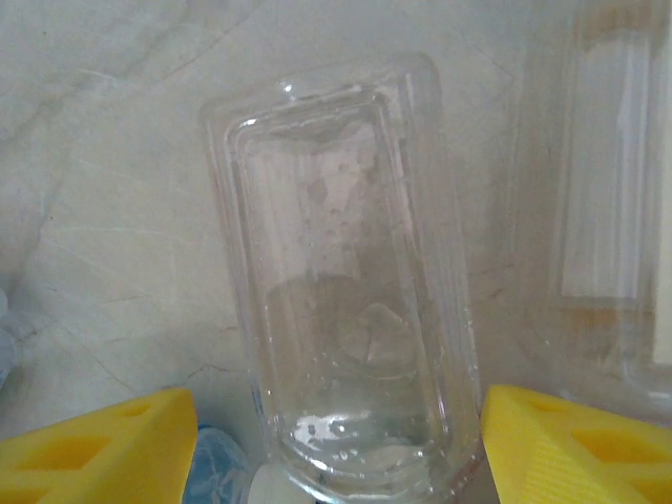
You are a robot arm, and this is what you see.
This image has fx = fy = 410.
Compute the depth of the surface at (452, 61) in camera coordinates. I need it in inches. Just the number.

5.2

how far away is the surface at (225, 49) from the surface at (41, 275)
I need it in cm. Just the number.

12.3

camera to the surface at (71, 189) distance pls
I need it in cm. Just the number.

16.6

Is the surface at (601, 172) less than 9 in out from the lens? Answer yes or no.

Yes

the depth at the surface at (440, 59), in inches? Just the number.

5.2

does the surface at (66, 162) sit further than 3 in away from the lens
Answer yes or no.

Yes

